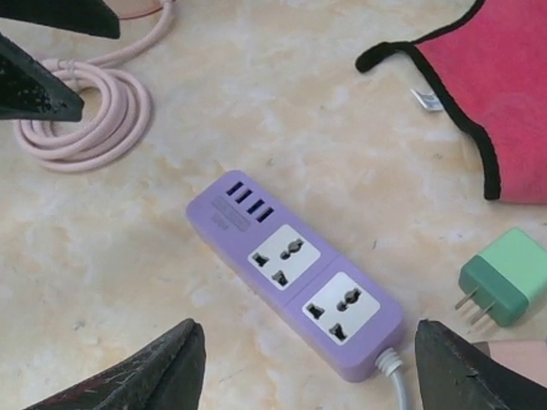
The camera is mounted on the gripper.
- Picture this frame reflected across its vertical center line. On which side of the plug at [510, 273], right or left, does the socket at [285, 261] land?
- right
- After a 180-degree roll of the camera about its lens axis, is the socket pictured to the right or left of the plug?
- right
